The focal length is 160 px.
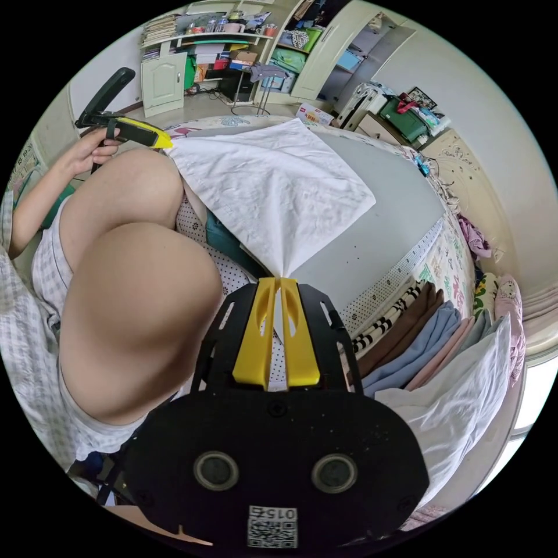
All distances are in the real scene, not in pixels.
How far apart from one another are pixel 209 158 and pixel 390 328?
698 millimetres

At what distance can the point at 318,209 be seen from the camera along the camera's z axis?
39.3 cm

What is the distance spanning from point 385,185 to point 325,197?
0.51 metres

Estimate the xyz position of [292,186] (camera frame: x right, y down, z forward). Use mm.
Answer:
(39, -254, 378)

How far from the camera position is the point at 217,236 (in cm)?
30.5

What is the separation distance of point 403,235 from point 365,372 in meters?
0.58

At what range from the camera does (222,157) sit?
1.125ft

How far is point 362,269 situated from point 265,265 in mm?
288

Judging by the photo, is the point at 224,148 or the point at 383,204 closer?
the point at 224,148

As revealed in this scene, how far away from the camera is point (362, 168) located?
58.1 cm

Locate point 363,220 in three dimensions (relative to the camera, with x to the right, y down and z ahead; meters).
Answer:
(0.282, -0.210, 0.470)

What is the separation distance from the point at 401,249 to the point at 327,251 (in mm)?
384

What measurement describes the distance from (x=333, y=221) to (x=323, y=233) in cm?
6.1

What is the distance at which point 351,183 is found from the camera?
0.46 metres

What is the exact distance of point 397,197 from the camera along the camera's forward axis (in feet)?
2.06

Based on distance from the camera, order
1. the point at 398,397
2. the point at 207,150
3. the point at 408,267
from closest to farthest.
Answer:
the point at 398,397
the point at 207,150
the point at 408,267

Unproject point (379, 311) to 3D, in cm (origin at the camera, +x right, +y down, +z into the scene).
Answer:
(30.6, 8.1, 43.0)

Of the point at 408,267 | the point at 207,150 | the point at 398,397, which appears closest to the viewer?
the point at 398,397

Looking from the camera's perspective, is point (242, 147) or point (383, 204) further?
point (383, 204)

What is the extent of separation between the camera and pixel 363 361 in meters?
0.35

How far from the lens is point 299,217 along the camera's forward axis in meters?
0.36

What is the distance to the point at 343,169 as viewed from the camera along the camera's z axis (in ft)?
1.51
